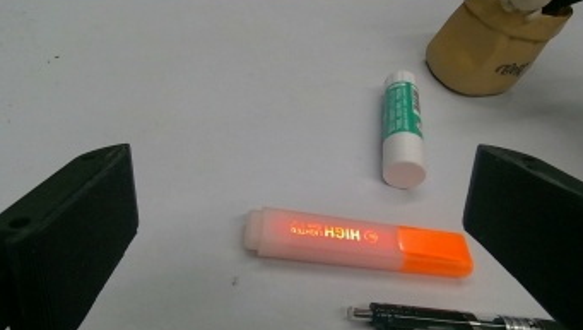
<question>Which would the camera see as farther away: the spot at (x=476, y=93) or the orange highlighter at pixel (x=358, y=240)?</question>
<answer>The spot at (x=476, y=93) is the farther one.</answer>
